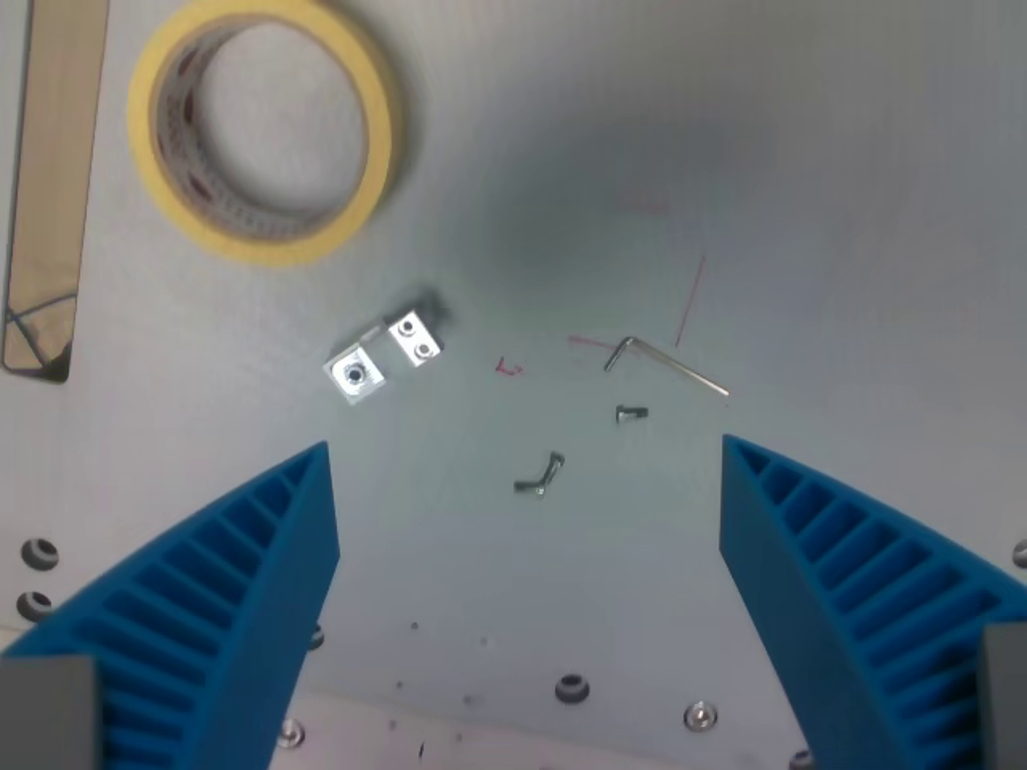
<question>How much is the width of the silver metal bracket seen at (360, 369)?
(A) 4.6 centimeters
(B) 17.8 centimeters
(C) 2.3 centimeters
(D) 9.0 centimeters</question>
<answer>(C) 2.3 centimeters</answer>
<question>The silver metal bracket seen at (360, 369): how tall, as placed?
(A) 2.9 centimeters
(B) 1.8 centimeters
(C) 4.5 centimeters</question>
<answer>(A) 2.9 centimeters</answer>
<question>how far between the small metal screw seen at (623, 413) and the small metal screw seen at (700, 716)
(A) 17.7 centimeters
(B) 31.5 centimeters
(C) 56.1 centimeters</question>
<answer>(A) 17.7 centimeters</answer>
